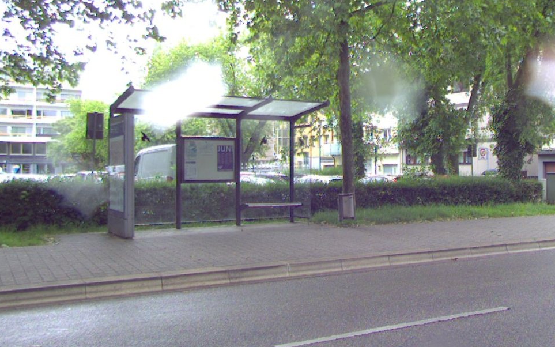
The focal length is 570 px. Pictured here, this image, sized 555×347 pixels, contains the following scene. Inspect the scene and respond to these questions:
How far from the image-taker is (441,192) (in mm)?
19441

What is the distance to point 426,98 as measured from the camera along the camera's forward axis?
27040 millimetres

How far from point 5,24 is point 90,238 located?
7.86 metres

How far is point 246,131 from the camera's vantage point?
47537 mm

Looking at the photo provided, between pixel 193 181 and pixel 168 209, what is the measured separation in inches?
56.3

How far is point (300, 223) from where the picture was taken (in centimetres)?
1295

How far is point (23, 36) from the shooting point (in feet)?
47.5

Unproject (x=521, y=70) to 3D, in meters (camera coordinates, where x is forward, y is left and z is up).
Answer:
(20.37, -8.88, 3.61)

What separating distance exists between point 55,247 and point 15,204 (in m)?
4.06

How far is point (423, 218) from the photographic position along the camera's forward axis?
46.5 feet

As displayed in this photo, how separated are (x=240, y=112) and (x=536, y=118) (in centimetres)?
1238

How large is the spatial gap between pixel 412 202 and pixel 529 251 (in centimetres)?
812

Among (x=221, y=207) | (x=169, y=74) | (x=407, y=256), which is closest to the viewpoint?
(x=407, y=256)

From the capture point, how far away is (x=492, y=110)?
69.6 ft

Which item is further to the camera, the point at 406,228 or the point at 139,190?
the point at 139,190

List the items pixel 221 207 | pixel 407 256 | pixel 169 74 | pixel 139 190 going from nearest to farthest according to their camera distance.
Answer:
pixel 407 256
pixel 139 190
pixel 221 207
pixel 169 74

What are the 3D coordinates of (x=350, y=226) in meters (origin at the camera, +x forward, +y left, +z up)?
(12.40, -1.59, -1.12)

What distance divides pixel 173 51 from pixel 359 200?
29.6m

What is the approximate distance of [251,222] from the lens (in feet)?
43.7

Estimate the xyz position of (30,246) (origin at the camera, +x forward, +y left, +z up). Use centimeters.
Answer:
(942, 405, -115)

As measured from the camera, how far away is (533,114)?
67.0ft

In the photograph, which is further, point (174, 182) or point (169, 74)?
point (169, 74)

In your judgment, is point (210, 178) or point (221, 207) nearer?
point (210, 178)
